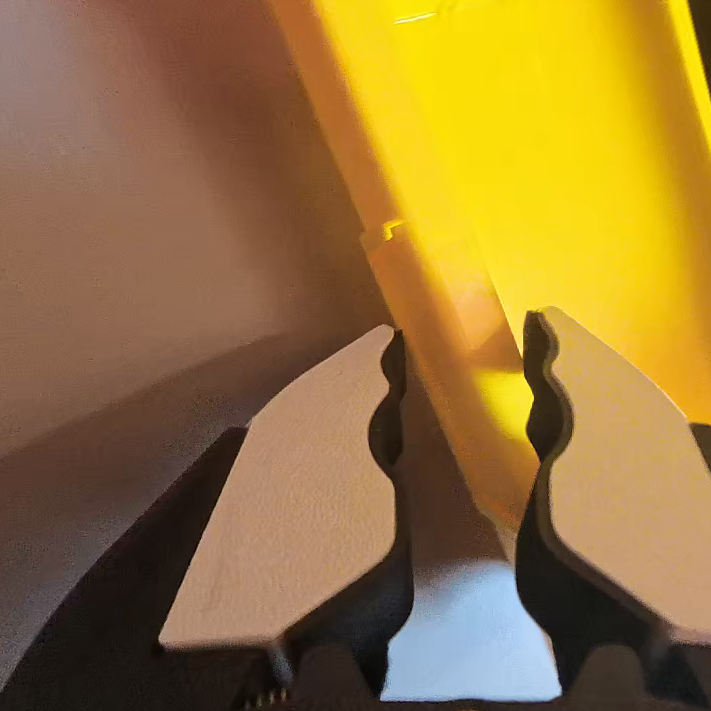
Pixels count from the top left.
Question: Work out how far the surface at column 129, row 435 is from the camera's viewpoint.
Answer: 155 mm

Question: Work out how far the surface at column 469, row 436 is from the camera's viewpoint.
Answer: 132 mm

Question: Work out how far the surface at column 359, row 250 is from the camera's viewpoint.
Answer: 166 mm

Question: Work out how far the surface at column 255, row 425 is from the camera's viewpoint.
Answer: 99 mm

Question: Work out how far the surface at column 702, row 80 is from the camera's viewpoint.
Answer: 188 mm

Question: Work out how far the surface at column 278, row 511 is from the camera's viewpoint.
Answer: 81 mm

